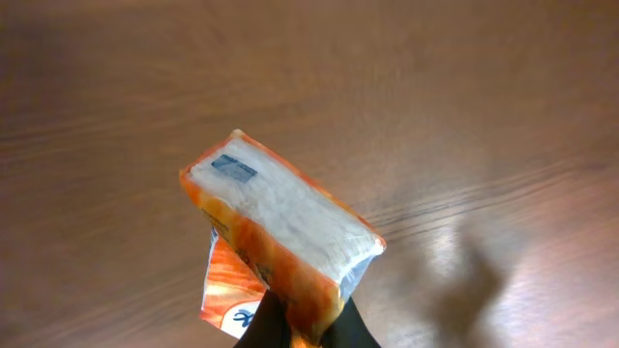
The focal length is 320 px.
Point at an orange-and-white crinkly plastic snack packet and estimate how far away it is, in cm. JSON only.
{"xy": [306, 245], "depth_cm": 7.5}
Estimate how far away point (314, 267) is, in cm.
7.2
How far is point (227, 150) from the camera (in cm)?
9.2
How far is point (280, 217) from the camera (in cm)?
7.9
